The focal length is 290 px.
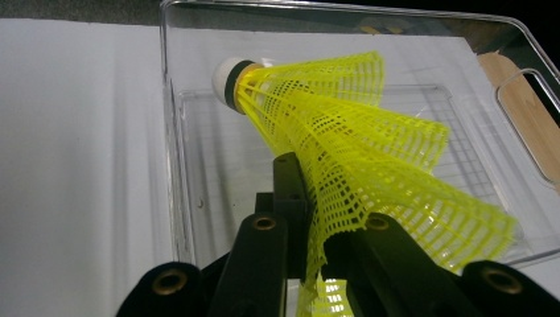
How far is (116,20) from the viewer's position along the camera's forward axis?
8.75 inches

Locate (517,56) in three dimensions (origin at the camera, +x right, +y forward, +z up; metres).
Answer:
(0.185, 0.222, 0.080)

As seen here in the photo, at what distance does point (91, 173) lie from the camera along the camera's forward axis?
172mm

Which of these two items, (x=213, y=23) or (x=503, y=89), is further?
(x=503, y=89)

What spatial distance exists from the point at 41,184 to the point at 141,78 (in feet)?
0.303

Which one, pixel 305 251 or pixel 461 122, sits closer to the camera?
pixel 305 251

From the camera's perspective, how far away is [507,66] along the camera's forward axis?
33.6 cm

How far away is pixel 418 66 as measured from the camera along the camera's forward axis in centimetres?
28.8

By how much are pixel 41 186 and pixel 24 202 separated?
11 mm

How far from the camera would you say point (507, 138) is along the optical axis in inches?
10.92

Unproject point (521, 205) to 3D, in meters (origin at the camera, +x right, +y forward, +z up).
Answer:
(0.207, 0.244, -0.040)

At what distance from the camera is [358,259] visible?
0.224 feet

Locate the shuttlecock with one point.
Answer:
(330, 132)

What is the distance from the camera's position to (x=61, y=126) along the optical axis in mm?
179

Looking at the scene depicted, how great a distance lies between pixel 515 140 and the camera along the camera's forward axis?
10.96 inches

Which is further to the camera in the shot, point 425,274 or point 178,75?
point 178,75

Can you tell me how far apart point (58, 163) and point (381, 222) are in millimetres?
185

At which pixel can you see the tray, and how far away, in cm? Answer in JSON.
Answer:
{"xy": [178, 164], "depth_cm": 18.7}

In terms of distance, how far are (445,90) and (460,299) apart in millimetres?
286
